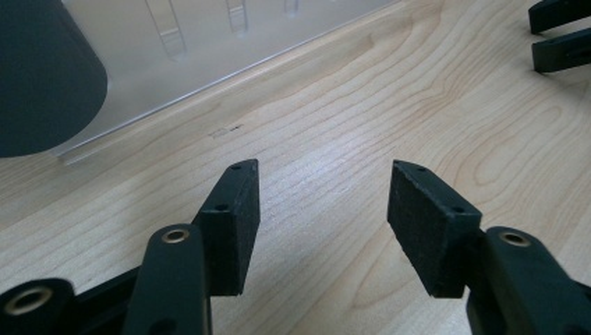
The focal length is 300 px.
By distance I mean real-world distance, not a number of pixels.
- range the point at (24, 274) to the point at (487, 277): 16 centimeters
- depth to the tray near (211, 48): 16 centimeters
